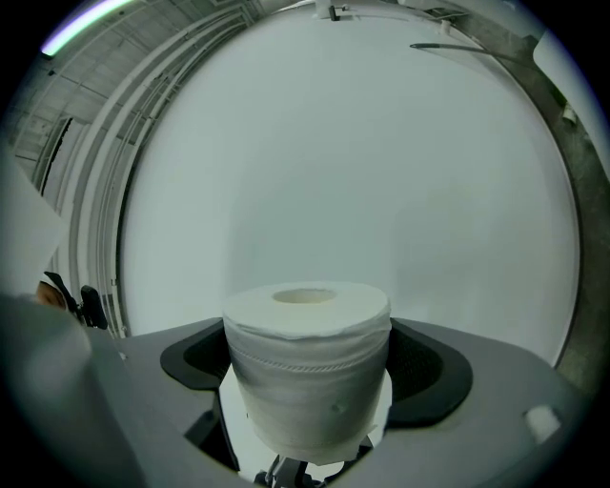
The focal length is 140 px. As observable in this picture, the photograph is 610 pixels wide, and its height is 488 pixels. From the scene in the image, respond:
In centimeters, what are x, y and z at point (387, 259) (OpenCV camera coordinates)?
(12.0, 2.2, 19.5)

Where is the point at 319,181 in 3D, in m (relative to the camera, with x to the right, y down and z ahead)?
(0.022, -0.100, 0.216)

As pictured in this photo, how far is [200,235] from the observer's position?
23.8cm

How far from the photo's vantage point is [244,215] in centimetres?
22.8

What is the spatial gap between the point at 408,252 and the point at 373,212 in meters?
0.081

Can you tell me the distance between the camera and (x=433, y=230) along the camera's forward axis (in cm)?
18.3

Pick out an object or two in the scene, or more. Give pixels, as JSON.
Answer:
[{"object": "full white toilet paper roll", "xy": [307, 323]}]

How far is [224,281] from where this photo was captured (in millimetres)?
230

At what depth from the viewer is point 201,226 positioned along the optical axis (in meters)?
0.238

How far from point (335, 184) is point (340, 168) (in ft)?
0.093

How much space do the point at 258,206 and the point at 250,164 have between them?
8.1cm

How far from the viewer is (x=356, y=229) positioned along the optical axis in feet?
0.681

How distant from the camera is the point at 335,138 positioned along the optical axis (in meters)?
0.208

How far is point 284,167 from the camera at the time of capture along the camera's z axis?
22.1 cm

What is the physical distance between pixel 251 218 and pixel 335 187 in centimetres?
14.4
